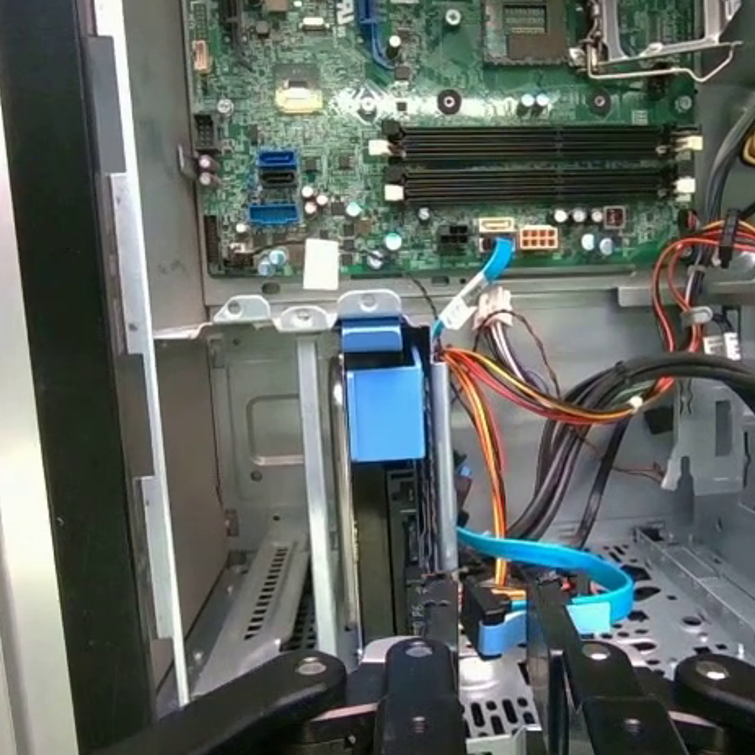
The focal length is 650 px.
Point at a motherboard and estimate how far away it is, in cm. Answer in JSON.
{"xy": [410, 119], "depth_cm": 31.8}
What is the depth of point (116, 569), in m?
0.165
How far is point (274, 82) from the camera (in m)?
0.309
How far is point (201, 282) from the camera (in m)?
0.320
